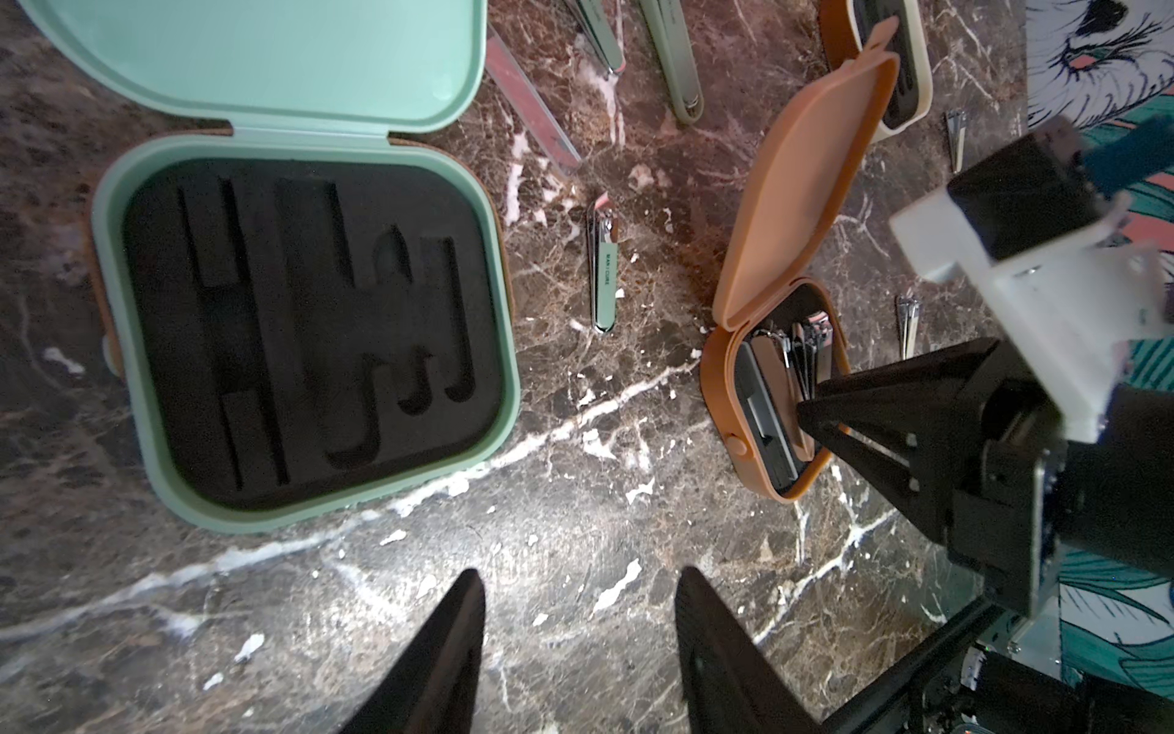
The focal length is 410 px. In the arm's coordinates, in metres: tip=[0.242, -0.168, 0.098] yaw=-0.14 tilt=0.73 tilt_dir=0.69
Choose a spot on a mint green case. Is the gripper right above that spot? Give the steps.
Mint green case: at (321, 367)
Spot straight below the gripper: (469, 497)
Error right in the picture ≈ -0.052 m
Error up in the picture ≈ 0.048 m
Picture right, in the arm's axes = (cos(yaw), sin(yaw)) = (cos(-0.14), sin(-0.14)) = (0.990, -0.140)
Picture up, in the arm's axes = (-sin(yaw), cos(yaw)) = (0.140, 0.990)
Move = error right · picture right + error up · picture up = -0.052 · (0.990, -0.140) + 0.048 · (0.140, 0.990) = (-0.045, 0.055) m
New position = tip + move = (0.242, -0.168) + (-0.045, 0.055) = (0.197, -0.113) m
Distance to move = √((-0.045)² + 0.055²) = 0.071 m
Lined up (within 0.02 m)? 0.071 ≥ 0.02, so no
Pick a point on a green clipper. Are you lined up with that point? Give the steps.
Green clipper: at (603, 273)
Spot straight below the gripper: (469, 497)
Error right in the picture ≈ 0.059 m
Error up in the picture ≈ 0.090 m
Picture right, in the arm's axes = (cos(yaw), sin(yaw)) = (cos(-0.14), sin(-0.14)) = (0.990, -0.140)
Picture up, in the arm's axes = (-sin(yaw), cos(yaw)) = (0.140, 0.990)
Move = error right · picture right + error up · picture up = 0.059 · (0.990, -0.140) + 0.090 · (0.140, 0.990) = (0.071, 0.081) m
New position = tip + move = (0.242, -0.168) + (0.071, 0.081) = (0.313, -0.087) m
Distance to move = √(0.071² + 0.081²) = 0.108 m
Lined up (within 0.02 m)? 0.108 ≥ 0.02, so no
